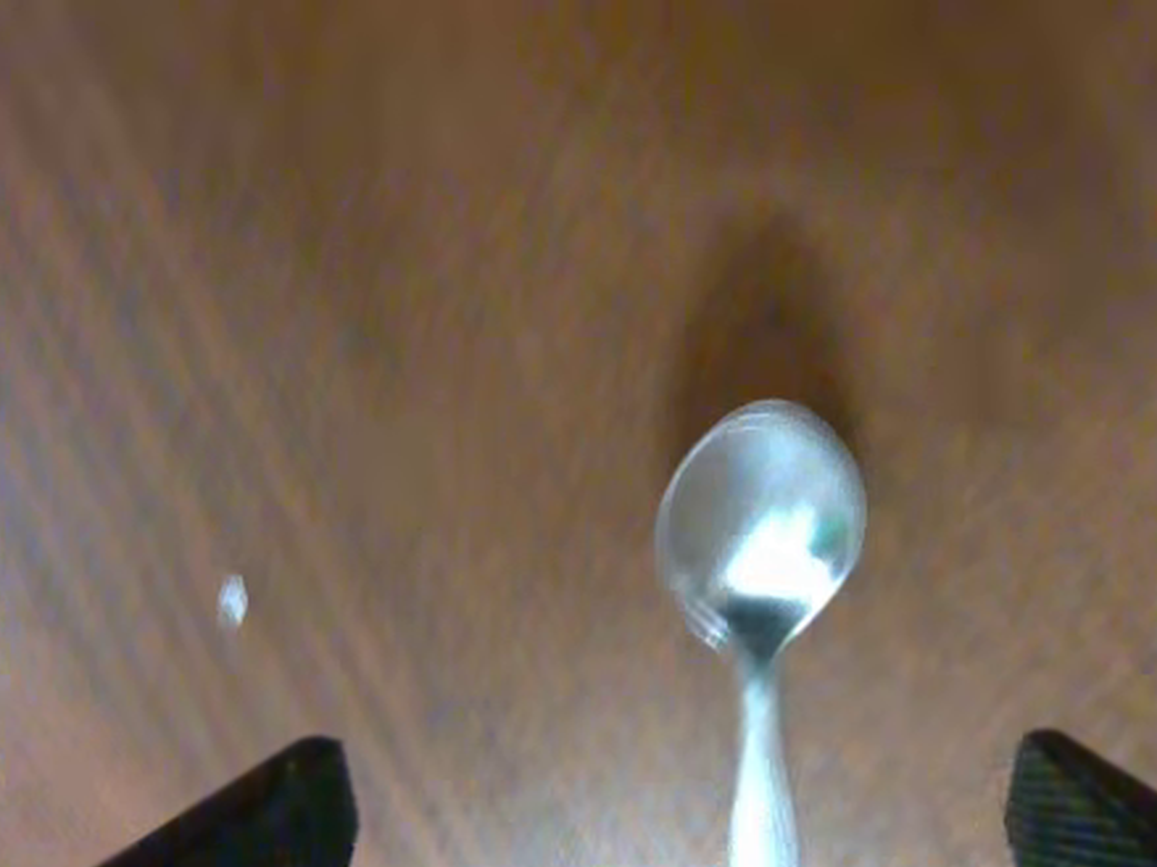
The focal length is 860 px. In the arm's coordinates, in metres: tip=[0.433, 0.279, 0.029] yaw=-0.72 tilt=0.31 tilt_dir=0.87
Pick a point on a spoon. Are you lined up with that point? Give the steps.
Spoon: pixel (765, 502)
Where the gripper would land: (683, 656)
Error right in the picture ≈ 0.012 m
Error up in the picture ≈ 0.025 m
Picture right, in the arm's axes = (cos(yaw), sin(yaw)) = (cos(-0.72), sin(-0.72)) = (0.752, -0.659)
Picture up, in the arm's axes = (-sin(yaw), cos(yaw)) = (0.659, 0.752)
Move = error right × picture right + error up × picture up = 0.012 × (0.752, -0.659) + 0.025 × (0.659, 0.752) = (0.025, 0.011) m
Target = tip + move = (0.433, 0.279) + (0.025, 0.011) = (0.458, 0.290) m
Length of the move = √(0.025² + 0.011²) = 0.027 m
Lined up (within 0.02 m)? 0.027 ≥ 0.02, so no
